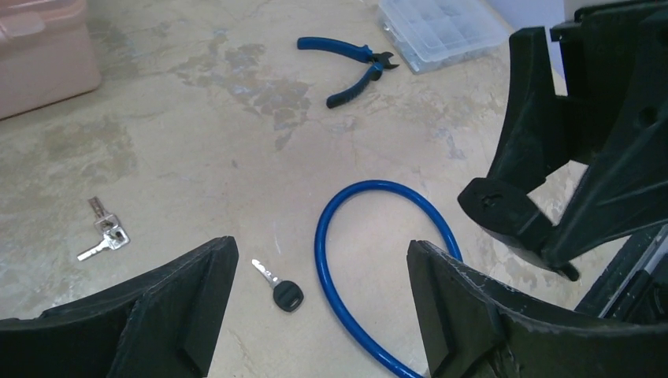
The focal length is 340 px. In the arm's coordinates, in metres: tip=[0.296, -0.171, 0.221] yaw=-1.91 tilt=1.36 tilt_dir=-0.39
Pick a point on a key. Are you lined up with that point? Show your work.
Key: at (288, 295)
Going straight down, the gripper lands at: (276, 319)
Error right in the picture ≈ 0.008 m
Error up in the picture ≈ 0.022 m
Picture right, in the arm's axes = (cos(yaw), sin(yaw)) = (cos(-1.91), sin(-1.91)) = (-0.333, -0.943)
Picture up, in the arm's axes = (-sin(yaw), cos(yaw)) = (0.943, -0.333)
Move = error right × picture right + error up × picture up = 0.008 × (-0.333, -0.943) + 0.022 × (0.943, -0.333) = (0.018, -0.015) m
Target = tip + move = (0.296, -0.171) + (0.018, -0.015) = (0.314, -0.186) m
Distance to move = √(0.018² + (-0.015)²) = 0.023 m
Lined up (within 0.02 m)? 0.023 ≥ 0.02, so no
